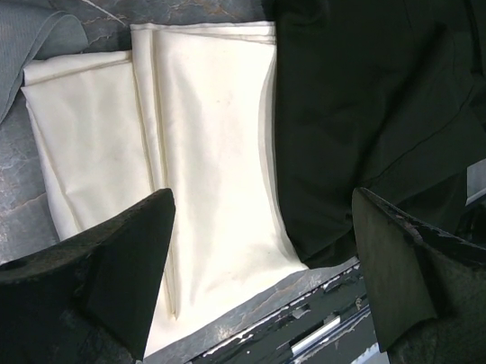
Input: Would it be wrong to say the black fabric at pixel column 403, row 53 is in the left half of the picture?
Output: Yes
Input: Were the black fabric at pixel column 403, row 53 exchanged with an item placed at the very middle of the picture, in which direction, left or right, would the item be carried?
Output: Right
